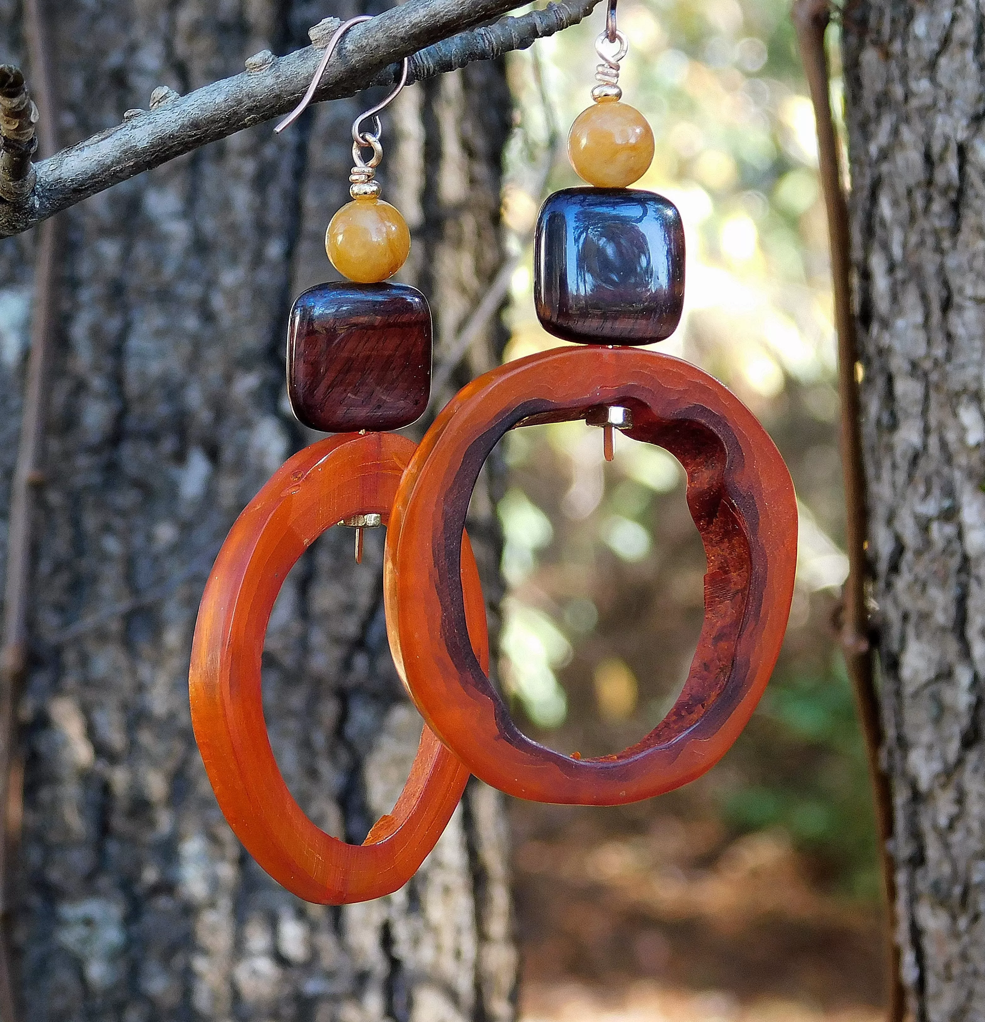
Query: Estimate the glossy square bead @ [609, 266]'s real width, not how big it looks in the image. Report lengths in centimetres.
Result: 1.4 centimetres
Query: how long the dangle earring @ [305, 501] is?
(1) 12.7 centimetres
(2) 8.3 centimetres
Result: 2
Query: Can you tell how far the glossy square bead @ [609, 266] is from the camera?
(1) 8.2 centimetres
(2) 14.9 centimetres
Result: 2
